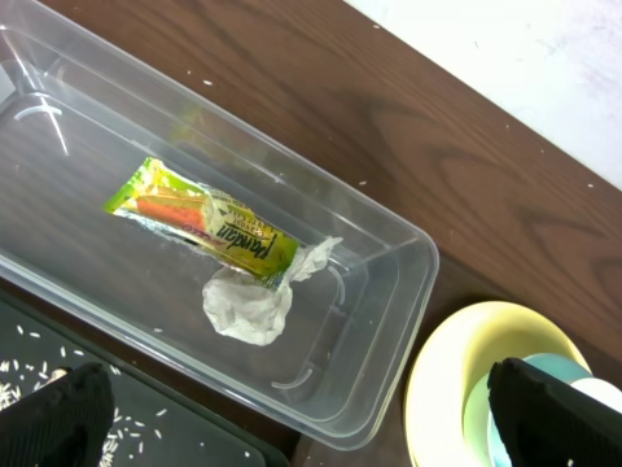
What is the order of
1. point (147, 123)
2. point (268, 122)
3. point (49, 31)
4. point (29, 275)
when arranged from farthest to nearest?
point (268, 122) → point (147, 123) → point (49, 31) → point (29, 275)

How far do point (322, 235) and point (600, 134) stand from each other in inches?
12.50

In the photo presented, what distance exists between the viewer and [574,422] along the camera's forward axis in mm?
67

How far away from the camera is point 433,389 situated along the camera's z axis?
33.2 cm

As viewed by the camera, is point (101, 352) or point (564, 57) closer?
point (101, 352)

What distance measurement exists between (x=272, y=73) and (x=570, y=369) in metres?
0.343

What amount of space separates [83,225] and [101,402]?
0.245 metres

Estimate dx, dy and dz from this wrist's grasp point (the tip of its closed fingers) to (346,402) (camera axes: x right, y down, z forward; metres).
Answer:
(0.024, 0.064, 0.147)

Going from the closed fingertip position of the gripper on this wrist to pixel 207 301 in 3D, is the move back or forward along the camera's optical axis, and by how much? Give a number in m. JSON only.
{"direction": "forward", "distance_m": 0.185}

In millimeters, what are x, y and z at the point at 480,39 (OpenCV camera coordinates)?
(161, -185, 404)

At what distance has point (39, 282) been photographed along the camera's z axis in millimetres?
195

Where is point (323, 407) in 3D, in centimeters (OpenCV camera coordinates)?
(0.8, 11.2, 27.1)

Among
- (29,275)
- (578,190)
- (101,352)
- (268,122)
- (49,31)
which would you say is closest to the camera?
(29,275)

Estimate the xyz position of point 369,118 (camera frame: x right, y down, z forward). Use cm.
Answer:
(5.6, -10.9, 40.2)

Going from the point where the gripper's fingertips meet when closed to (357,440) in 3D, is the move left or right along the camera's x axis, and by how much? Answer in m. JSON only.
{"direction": "right", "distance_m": 0.027}

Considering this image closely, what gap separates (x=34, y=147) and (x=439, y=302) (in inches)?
13.61

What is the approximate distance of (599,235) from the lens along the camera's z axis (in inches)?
17.48

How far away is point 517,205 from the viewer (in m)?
0.423

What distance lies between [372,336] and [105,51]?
235mm

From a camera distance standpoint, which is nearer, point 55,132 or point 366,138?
point 55,132

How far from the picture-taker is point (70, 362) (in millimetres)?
273

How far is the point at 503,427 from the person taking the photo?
0.085m

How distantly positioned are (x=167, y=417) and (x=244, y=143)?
7.47 inches

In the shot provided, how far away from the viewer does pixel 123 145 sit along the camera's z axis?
323 millimetres

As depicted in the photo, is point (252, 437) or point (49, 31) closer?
point (49, 31)

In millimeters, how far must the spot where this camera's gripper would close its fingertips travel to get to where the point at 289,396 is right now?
226

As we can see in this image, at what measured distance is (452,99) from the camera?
440 mm
